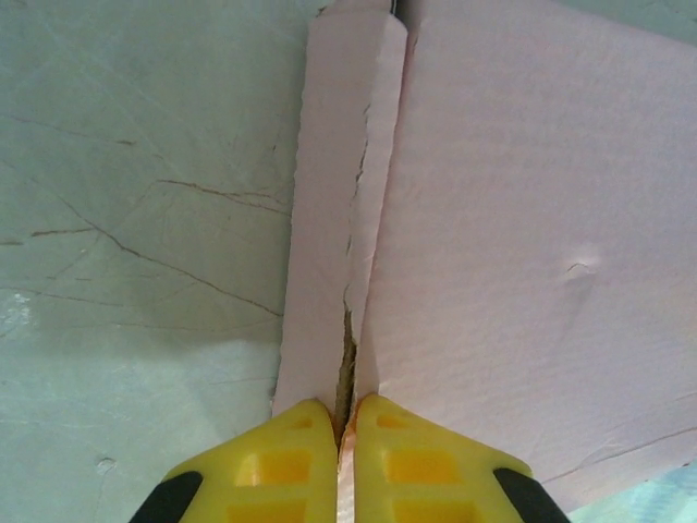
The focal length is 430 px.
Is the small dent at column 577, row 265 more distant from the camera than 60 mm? Yes.
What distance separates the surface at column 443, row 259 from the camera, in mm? 105 mm.
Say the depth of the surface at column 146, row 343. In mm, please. 94 mm.
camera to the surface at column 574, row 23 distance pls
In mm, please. 96 mm.
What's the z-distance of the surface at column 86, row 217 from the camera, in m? 0.078 m.
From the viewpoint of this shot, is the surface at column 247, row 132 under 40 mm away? No.
